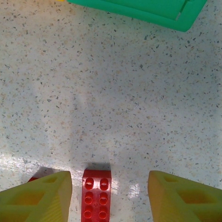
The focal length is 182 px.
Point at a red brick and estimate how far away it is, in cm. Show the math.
Pixel: (97, 195)
Edge pixels: (82, 194), (110, 196)
Size in the image = √((110 - 82)² + (196 - 194)²) = 28 px
Physical size ≈ 3.1 cm
Depth = focal length · physical size / size in the image = 182 · 3.1 / 28 = 20.2 cm
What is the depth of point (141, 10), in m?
0.165
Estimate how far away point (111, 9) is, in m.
0.168
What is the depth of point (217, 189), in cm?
6.9
